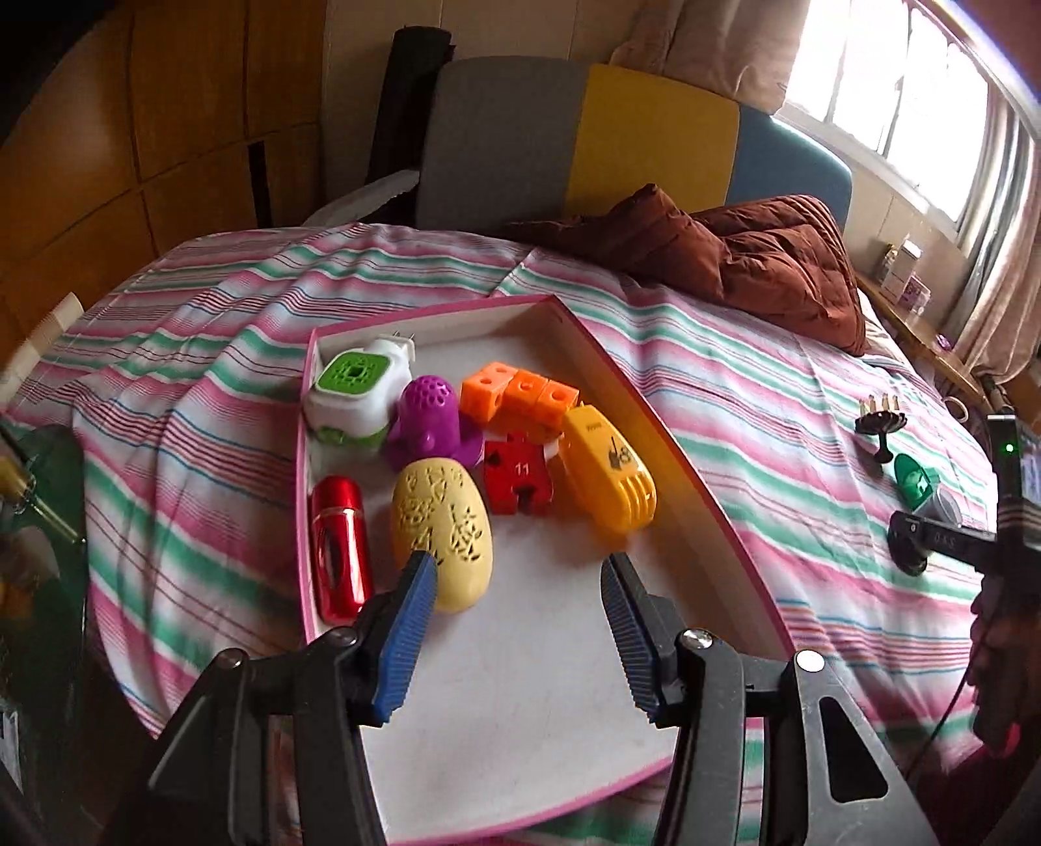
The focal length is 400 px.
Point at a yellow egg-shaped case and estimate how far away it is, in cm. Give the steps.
Pixel: (439, 515)
Opposite edges: (392, 535), (490, 535)
Apparent span = 490 - 392 = 98 px
Physical span ≈ 4.2 cm
Depth = focal length · physical span / apparent span = 400 · 4.2 / 98 = 17.1 cm
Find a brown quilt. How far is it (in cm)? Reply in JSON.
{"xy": [771, 259], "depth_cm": 39.1}
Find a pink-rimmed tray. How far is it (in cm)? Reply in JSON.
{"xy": [518, 723], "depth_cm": 13.5}
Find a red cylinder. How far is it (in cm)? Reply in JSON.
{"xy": [337, 545], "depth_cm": 15.6}
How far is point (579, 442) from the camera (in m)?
0.200
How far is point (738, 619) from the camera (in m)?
0.163
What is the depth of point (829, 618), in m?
0.170
